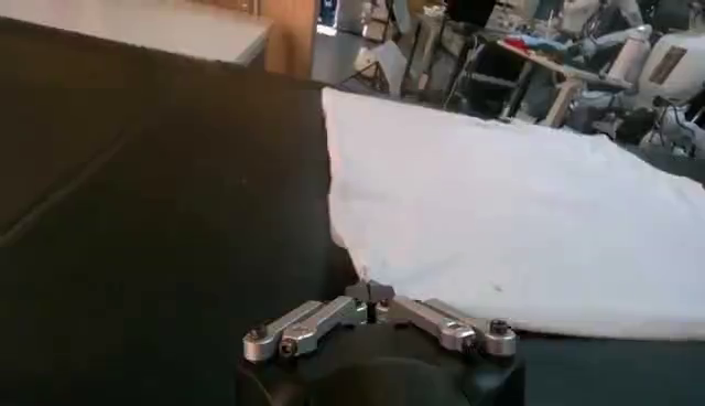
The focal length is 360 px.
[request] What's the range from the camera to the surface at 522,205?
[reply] 411 millimeters
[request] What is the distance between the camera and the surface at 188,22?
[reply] 894 millimeters
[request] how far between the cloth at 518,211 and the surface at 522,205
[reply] 17 millimeters
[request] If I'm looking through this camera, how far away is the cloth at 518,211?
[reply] 398 millimeters
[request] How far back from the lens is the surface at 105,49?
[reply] 595 millimeters
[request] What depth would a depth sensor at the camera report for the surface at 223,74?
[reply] 604 millimeters
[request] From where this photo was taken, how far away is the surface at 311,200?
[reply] 355 millimeters
